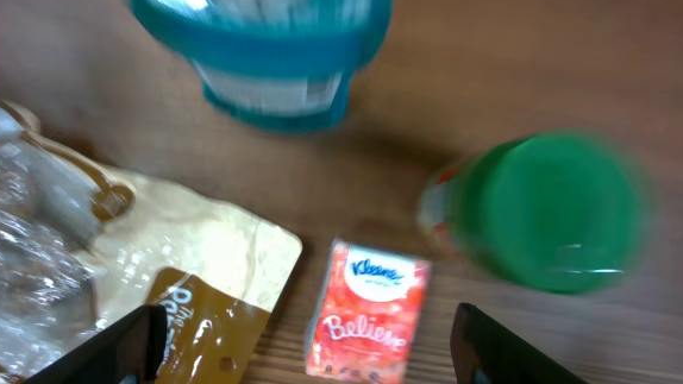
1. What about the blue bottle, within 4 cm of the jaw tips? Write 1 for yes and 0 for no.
0
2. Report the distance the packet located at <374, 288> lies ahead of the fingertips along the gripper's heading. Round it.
9 cm
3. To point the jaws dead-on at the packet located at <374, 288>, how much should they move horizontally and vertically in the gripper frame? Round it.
right: 4 cm, down: 6 cm
